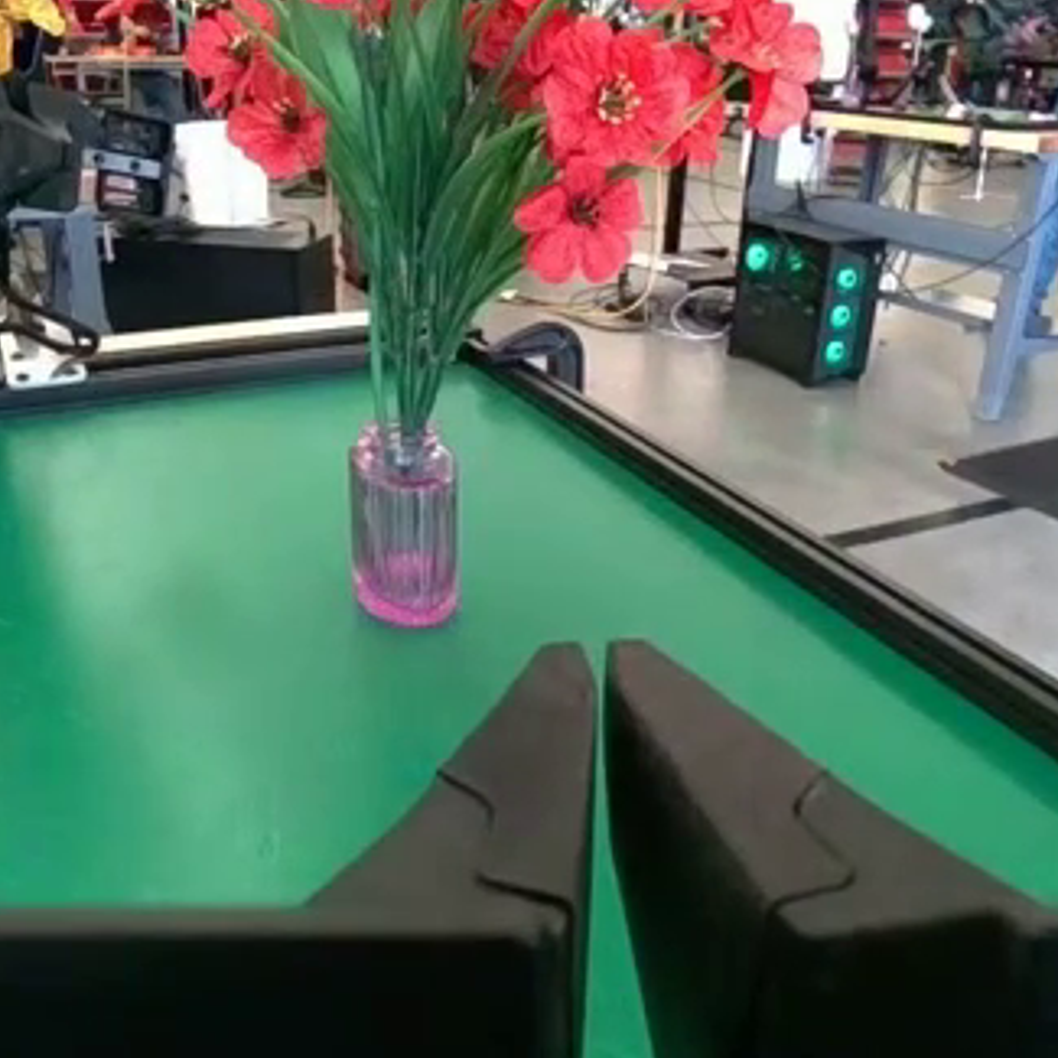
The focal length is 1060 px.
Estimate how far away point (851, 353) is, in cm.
374.2
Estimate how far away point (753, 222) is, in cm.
388.5
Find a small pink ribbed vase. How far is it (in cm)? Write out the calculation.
Location: (408, 522)
Edges: (353, 525), (457, 525)
Size in the image = 457 - 353 = 104 px
True size ~ 4.4 cm
Depth = focal length * true size / size in the image = 1060 * 4.4 / 104 = 44.8 cm
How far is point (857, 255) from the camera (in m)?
3.596
